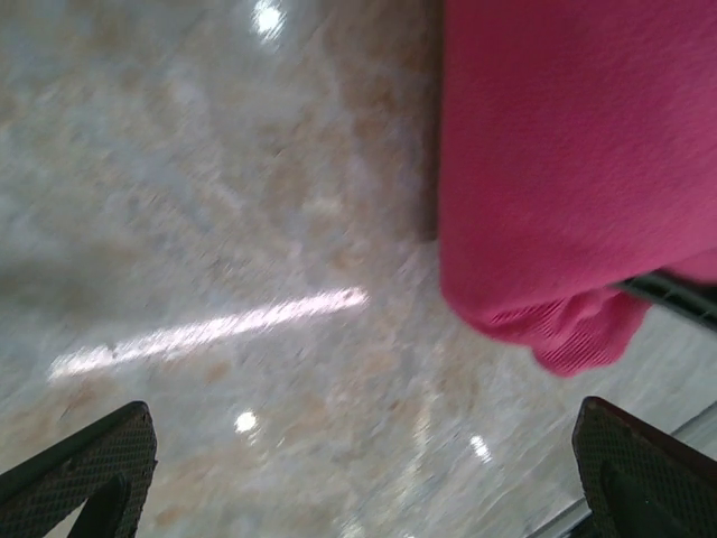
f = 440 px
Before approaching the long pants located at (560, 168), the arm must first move 4 cm right and 5 cm up.
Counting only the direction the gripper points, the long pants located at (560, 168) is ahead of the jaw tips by 3 cm.
